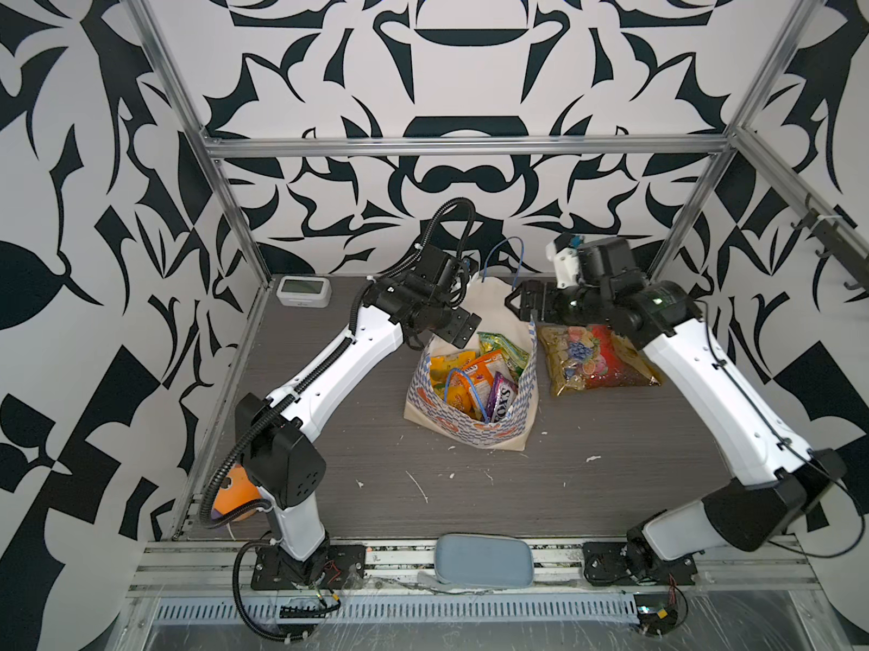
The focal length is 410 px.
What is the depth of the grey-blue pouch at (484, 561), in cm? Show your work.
Opposite edges: (433, 561), (535, 561)
True span ≈ 18.3 cm
Span in the image = 535 - 433 = 102 px
Distance from the camera = focal length × true span / span in the image = 410 × 18.3 / 102 = 73.6 cm
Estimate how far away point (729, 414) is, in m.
0.44
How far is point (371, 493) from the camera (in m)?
0.86
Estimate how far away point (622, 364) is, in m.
0.98
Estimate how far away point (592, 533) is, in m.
0.80
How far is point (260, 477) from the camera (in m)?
0.48
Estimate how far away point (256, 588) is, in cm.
72.9
